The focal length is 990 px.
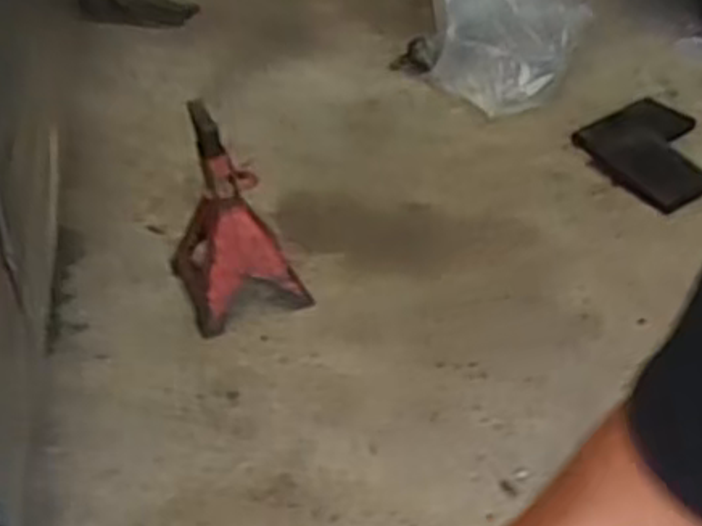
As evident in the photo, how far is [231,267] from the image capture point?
1.418m

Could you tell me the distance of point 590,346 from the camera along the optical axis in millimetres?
1350

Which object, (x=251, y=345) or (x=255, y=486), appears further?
(x=251, y=345)

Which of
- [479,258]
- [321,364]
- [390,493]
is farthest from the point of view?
[479,258]

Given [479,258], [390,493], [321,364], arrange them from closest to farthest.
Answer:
1. [390,493]
2. [321,364]
3. [479,258]

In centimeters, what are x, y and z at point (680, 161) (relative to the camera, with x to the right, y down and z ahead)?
(57.2, -17.7, 167.4)

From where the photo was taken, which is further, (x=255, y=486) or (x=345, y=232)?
(x=345, y=232)

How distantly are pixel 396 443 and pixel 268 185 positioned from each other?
0.578 meters

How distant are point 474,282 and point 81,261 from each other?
0.613m

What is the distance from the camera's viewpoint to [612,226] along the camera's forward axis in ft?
5.134

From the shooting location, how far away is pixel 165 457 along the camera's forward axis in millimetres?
1262

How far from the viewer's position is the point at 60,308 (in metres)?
1.483

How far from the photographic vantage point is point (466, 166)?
1697 millimetres

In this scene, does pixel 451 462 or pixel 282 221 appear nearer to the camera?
pixel 451 462

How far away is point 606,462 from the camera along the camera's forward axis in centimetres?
24.5

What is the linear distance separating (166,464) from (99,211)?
0.568 meters

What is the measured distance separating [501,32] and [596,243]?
1.825 feet

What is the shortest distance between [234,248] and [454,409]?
0.385 m

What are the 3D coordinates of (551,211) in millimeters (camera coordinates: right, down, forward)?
(326, -84, 1585)

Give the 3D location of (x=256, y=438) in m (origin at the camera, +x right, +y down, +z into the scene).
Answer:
(-0.118, 0.224, 1.276)

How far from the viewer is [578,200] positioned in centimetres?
162.1

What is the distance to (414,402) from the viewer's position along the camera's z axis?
1299 mm

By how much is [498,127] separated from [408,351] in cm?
58.5
